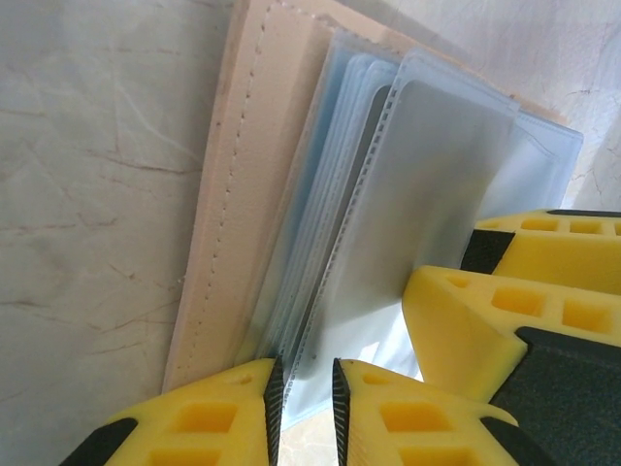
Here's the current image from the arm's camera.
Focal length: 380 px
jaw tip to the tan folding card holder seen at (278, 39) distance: 7.4 cm.
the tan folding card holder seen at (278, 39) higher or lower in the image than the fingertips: Higher.
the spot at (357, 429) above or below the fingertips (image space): Below.
